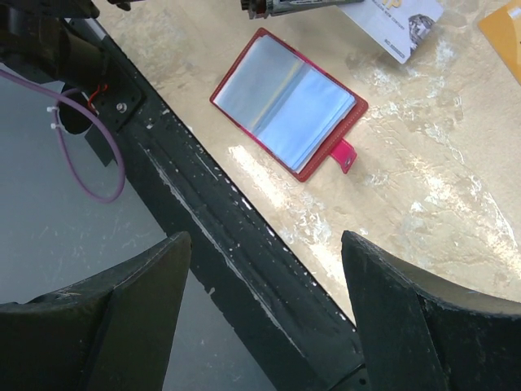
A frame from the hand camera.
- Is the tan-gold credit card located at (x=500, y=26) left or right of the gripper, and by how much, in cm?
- 20.3 cm to the right
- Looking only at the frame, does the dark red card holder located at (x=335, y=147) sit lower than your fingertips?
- no
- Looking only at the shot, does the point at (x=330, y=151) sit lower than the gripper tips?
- no
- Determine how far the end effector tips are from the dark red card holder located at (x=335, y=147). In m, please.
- roughly 0.205 m
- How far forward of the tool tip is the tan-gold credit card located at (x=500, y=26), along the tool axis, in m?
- roughly 0.210 m
